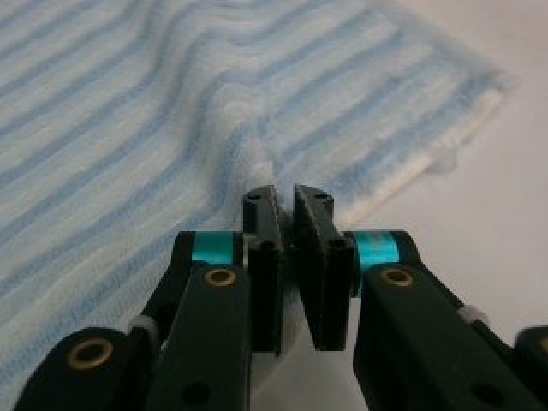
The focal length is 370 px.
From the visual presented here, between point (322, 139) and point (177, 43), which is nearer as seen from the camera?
point (322, 139)

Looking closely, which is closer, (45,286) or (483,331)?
(483,331)

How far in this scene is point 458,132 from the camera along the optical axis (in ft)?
0.46

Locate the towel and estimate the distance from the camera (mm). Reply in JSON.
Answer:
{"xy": [252, 161], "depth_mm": 102}

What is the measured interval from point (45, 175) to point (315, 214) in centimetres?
7.5

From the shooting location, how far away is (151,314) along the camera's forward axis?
66 millimetres

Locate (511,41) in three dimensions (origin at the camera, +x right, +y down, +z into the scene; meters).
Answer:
(0.101, -0.070, 0.166)

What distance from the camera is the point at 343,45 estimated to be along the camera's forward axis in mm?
157

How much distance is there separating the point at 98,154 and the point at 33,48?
76 millimetres

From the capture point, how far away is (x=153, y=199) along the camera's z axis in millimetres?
100

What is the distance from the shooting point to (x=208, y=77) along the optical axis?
0.425 feet

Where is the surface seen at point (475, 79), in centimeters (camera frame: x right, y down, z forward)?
(7.9, -5.0, 15.3)

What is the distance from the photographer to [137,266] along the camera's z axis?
92 millimetres

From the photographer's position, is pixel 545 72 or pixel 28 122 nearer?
pixel 28 122

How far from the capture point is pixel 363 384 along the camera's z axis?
0.07m

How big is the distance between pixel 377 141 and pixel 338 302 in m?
0.07

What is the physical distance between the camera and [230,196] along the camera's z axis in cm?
10.0
